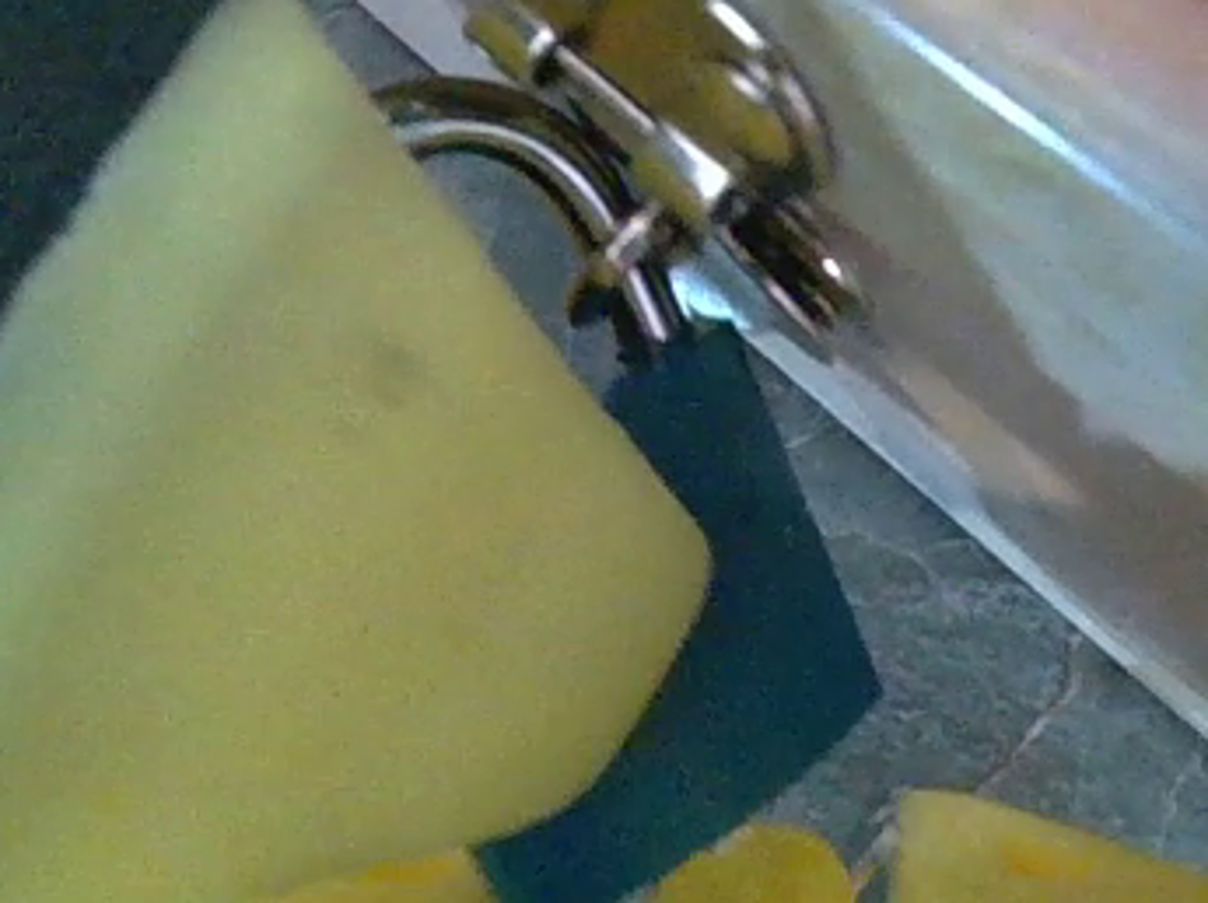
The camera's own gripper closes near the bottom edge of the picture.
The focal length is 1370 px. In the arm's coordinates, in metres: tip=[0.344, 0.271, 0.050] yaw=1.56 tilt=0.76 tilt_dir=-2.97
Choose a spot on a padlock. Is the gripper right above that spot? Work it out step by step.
Padlock: at (723, 603)
Going straight down, the gripper lands at: (723, 860)
Offset right in the picture ≈ 0.005 m
Offset up in the picture ≈ 0.014 m
Picture right, in the arm's axes = (cos(yaw), sin(yaw)) = (cos(1.56), sin(1.56)) = (0.011, 1.000)
Picture up, in the arm's axes = (-sin(yaw), cos(yaw)) = (-1.000, 0.011)
Move = offset right × picture right + offset up × picture up = 0.005 × (0.011, 1.000) + 0.014 × (-1.000, 0.011) = (-0.014, 0.005) m
New position = tip + move = (0.344, 0.271) + (-0.014, 0.005) = (0.330, 0.276) m
Distance to move = √((-0.014)² + 0.005²) = 0.015 m
Lined up (within 0.02 m)? 0.015 < 0.02, so yes
